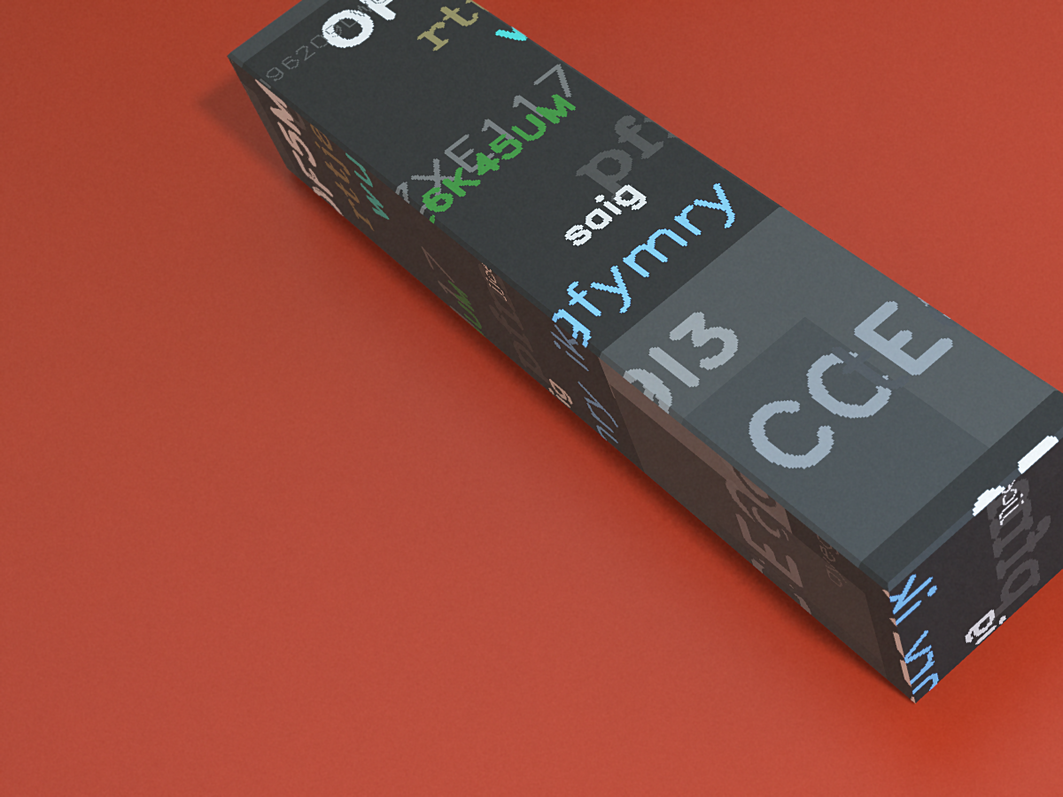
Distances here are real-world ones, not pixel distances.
direct distance point [642, 361]–point [963, 634]: 6.6cm
point [956, 79] vs point [963, 634] closest: point [963, 634]
point [678, 499]/point [1059, 405] farther from lens: point [678, 499]
distance camera to point [672, 423]: 29.9cm
camera depth of point [559, 127]: 34.3cm
